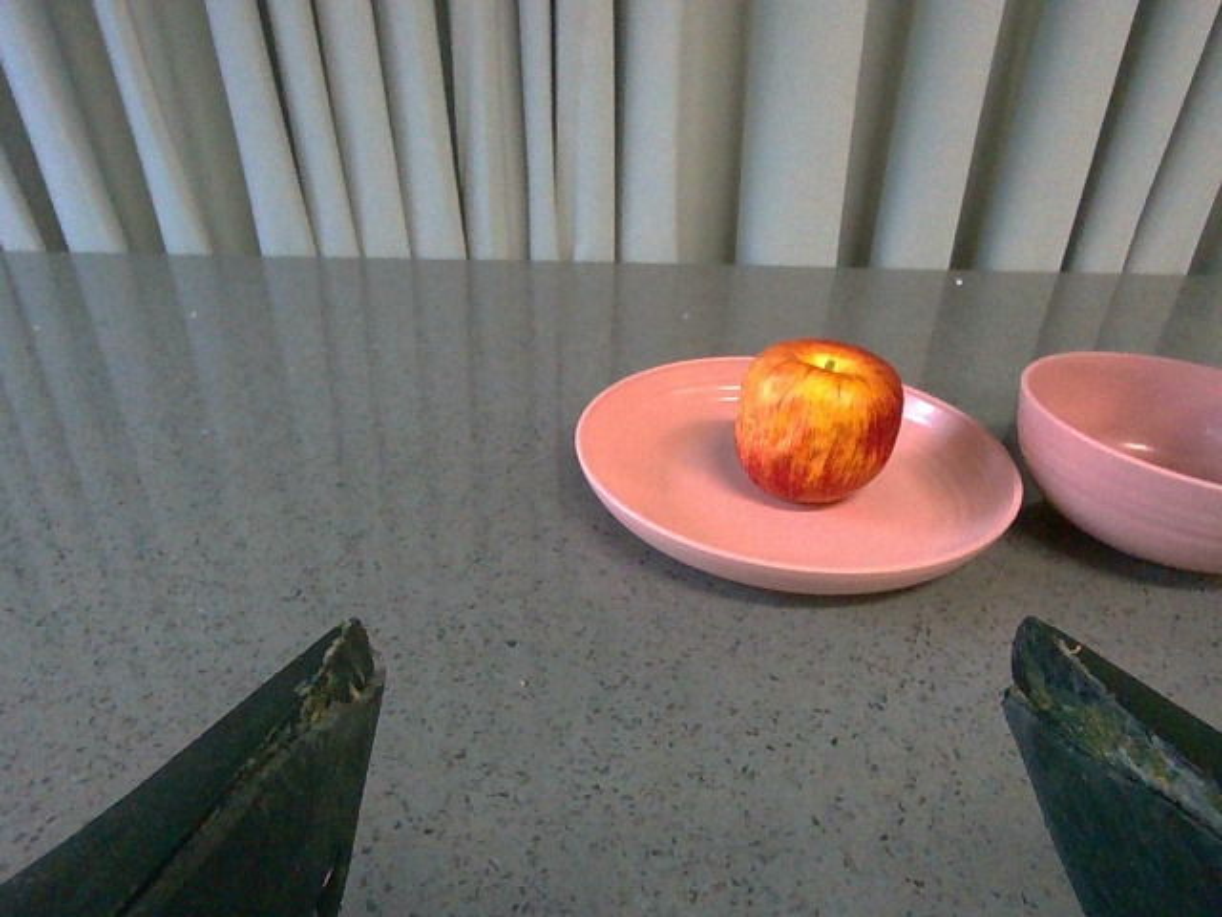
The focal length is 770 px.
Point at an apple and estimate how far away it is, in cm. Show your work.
Position in the image: (820, 423)
Edge pixels: (803, 504), (832, 342)
Apparent span = √((832 − 803)² + (504 − 342)²) = 165 px
Actual span ≈ 7.0 cm
Depth = focal length × actual span ÷ apparent span = 770 × 7.0 ÷ 165 = 32.7 cm
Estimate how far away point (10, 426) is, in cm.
40.4
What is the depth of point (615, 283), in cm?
65.4
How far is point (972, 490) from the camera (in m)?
0.329
